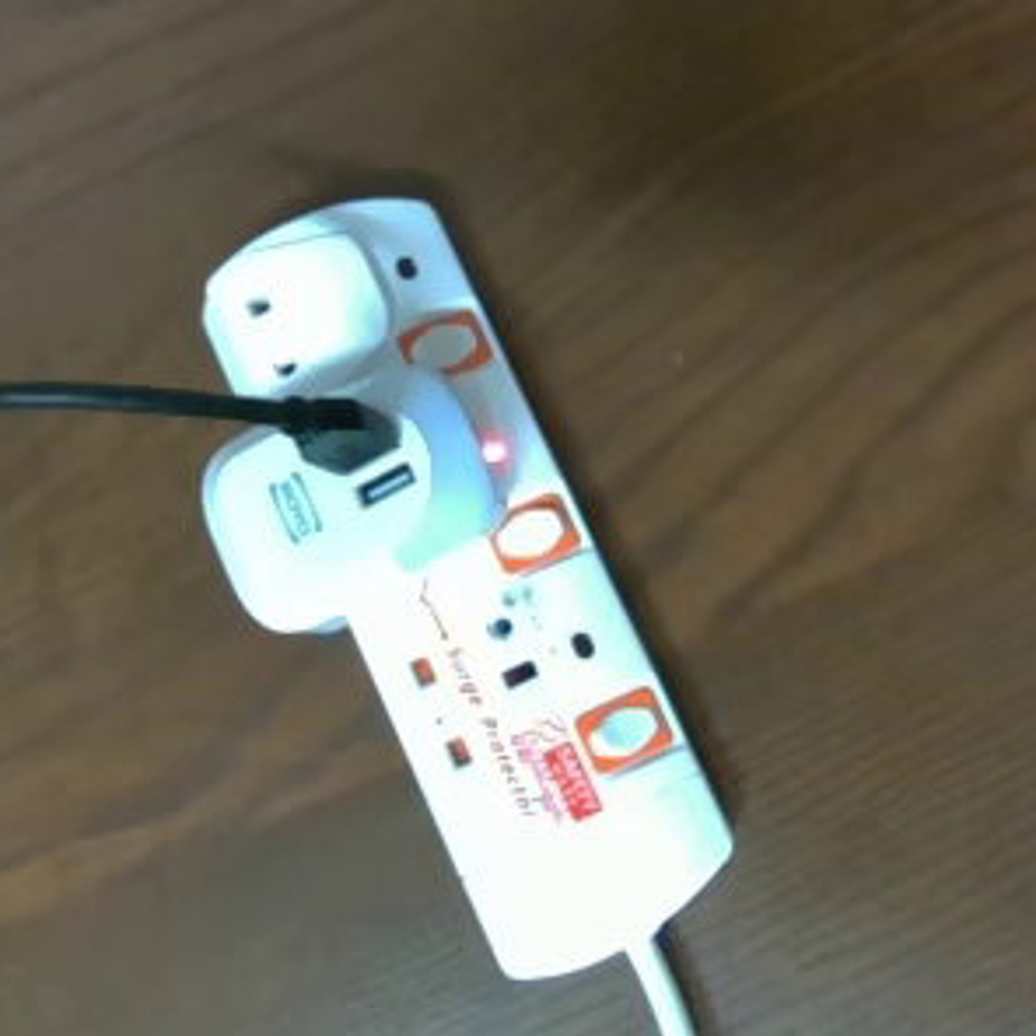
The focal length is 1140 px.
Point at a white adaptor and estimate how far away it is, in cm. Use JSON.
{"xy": [425, 547], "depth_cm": 26.2}
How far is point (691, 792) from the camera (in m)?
0.278
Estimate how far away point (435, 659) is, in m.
0.288
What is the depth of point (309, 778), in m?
0.320
